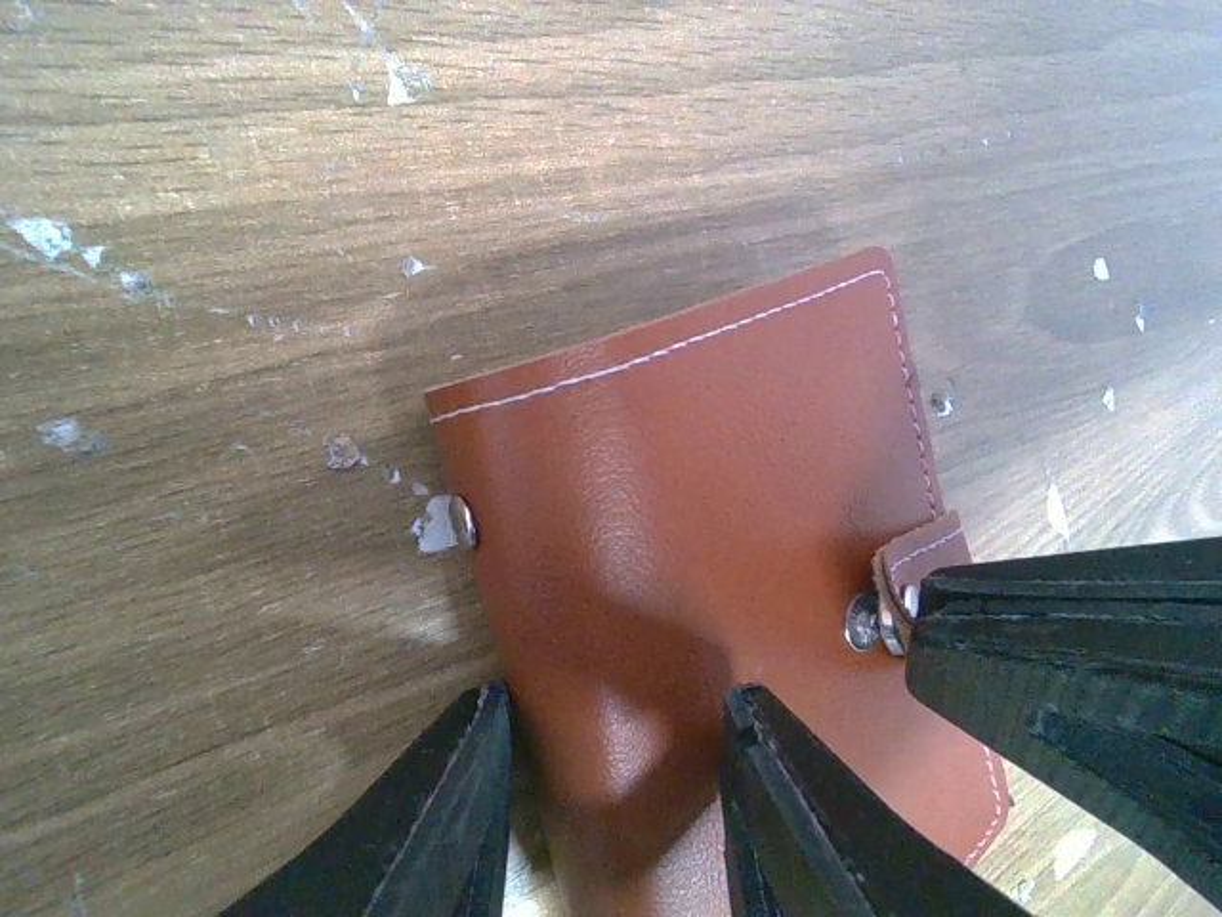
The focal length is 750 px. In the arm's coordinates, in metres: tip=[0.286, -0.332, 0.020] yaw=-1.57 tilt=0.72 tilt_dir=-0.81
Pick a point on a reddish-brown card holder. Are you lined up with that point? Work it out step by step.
Reddish-brown card holder: at (690, 482)
Spot straight below the gripper: (614, 735)
Error right in the picture ≈ 0.007 m
Error up in the picture ≈ 0.032 m
Picture right, in the arm's axes = (cos(yaw), sin(yaw)) = (cos(-1.57), sin(-1.57)) = (0.001, -1.000)
Picture up, in the arm's axes = (-sin(yaw), cos(yaw)) = (1.000, 0.001)
Move = error right · picture right + error up · picture up = 0.007 · (0.001, -1.000) + 0.032 · (1.000, 0.001) = (0.032, -0.007) m
New position = tip + move = (0.286, -0.332) + (0.032, -0.007) = (0.318, -0.339) m
Length of the move = √(0.032² + (-0.007)²) = 0.033 m
Lined up (within 0.02 m)? 0.033 ≥ 0.02, so no
